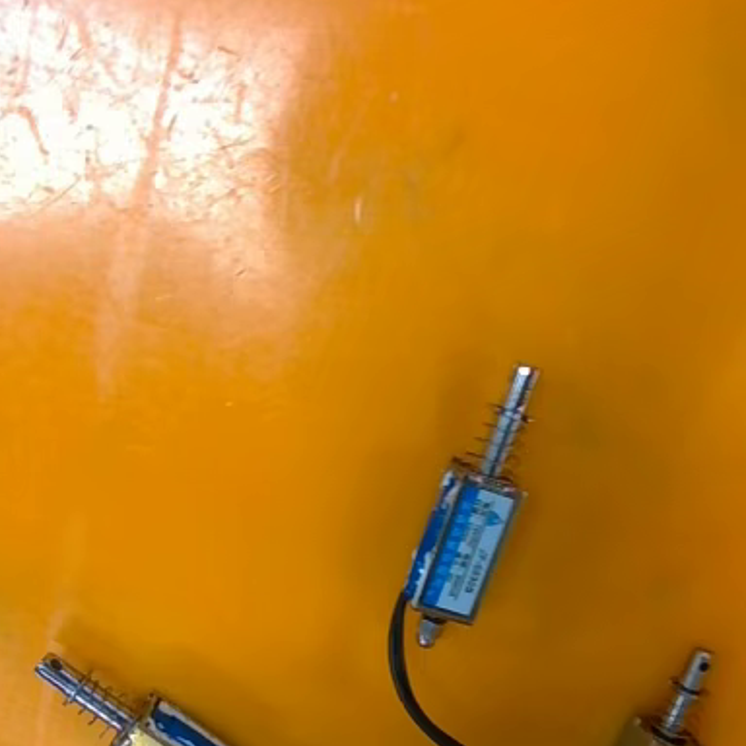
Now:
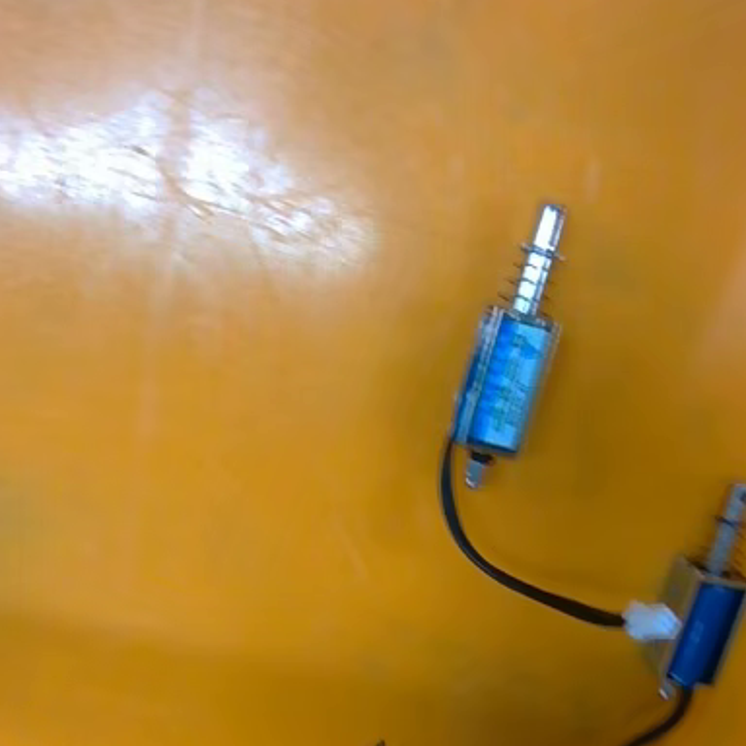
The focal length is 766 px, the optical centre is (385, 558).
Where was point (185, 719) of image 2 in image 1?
out of view
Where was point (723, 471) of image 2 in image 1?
[685, 634]
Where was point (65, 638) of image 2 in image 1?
out of view
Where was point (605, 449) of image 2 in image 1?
[565, 606]
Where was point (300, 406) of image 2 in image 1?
[244, 544]
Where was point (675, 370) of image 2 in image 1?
[642, 532]
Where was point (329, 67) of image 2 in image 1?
[297, 199]
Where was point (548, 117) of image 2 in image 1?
[528, 271]
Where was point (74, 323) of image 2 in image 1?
[1, 442]
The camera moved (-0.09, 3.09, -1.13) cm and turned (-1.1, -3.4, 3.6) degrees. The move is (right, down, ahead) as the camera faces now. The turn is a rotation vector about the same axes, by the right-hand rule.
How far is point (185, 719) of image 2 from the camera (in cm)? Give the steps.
In image 1: out of view, so can't triangulate
Depth ≈ 20.7 cm
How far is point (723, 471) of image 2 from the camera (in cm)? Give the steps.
In image 1: (685, 634)
Lens distortion: small
Corrected for the turn = (685, 634) rotated by (1.1, 3.4, -3.6) degrees = (742, 600)
Parallax in y = 600 - 471 = 129 px
Pixels from centre = 600 - 558 = 42 px
Depth = (focal length * move down - pixels from centre * move ahead) / parallax = (766 * 3.09 - 42 * (-1.13)) / 129 = (2366.94 - (-47.46)) / 129 = 2414.4 / 129 = 18.7 cm
